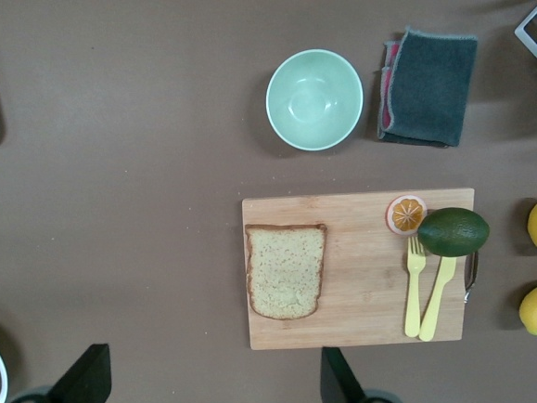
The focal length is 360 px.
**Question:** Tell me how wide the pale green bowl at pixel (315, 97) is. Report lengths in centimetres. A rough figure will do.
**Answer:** Looks like 12 cm.

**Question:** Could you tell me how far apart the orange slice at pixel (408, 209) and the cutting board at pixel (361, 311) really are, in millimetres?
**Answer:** That's roughly 168 mm.

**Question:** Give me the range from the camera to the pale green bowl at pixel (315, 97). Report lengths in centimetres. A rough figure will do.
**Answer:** It's 48 cm away.

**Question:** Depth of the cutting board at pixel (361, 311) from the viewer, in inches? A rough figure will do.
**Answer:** The camera is 22 in from the cutting board at pixel (361, 311).

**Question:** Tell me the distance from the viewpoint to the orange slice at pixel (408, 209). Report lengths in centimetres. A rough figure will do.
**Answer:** Approximately 51 cm.

